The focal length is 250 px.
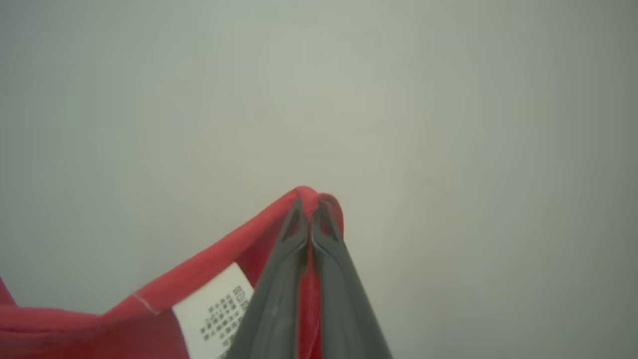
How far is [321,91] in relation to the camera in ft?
1.54
